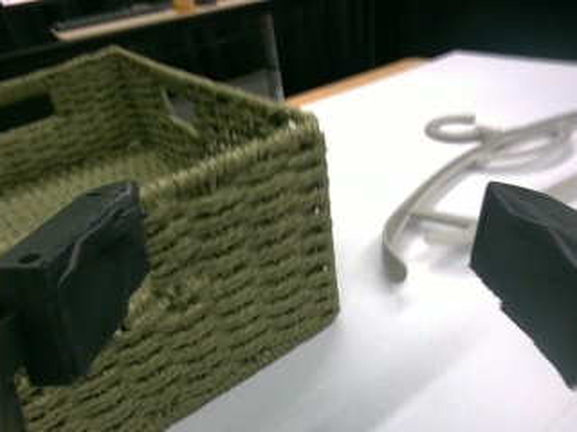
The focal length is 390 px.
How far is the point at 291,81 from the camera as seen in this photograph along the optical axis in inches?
91.31

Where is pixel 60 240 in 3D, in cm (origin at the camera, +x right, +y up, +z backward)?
(-4.1, -0.4, -6.9)

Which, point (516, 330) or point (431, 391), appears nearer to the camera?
point (431, 391)

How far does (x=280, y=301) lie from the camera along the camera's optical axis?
197mm

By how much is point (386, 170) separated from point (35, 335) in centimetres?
34.0

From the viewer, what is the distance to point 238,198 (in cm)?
15.7

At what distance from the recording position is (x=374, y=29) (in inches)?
45.85

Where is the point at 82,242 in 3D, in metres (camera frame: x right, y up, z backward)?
(-0.038, -0.005, -0.071)

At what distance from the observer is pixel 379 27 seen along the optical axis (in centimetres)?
114.1

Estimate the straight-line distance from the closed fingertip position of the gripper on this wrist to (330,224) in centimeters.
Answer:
8.3

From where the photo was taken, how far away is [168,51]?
1.692 metres

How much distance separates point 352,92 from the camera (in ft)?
1.935

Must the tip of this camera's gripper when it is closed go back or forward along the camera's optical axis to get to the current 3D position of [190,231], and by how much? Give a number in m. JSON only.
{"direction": "forward", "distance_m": 0.040}

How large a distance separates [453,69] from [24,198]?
625mm

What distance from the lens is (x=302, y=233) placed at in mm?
186

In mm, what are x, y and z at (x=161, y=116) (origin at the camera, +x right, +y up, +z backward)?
(-121, 95, -368)

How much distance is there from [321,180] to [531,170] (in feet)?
0.827

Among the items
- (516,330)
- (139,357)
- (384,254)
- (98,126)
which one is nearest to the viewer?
(139,357)

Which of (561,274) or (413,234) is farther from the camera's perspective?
(413,234)

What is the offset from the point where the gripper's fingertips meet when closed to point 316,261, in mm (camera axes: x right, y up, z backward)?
(6, -21, -87)

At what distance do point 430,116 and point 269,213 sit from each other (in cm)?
37.1

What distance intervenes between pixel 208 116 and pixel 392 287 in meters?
0.163

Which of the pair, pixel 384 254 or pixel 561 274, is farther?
pixel 384 254

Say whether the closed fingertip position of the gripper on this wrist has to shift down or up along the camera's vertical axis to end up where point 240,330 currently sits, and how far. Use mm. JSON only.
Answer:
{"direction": "down", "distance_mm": 54}

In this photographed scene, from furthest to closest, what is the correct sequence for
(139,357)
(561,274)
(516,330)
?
(516,330) → (139,357) → (561,274)

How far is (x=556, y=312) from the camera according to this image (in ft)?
0.236

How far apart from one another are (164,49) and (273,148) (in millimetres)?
1758
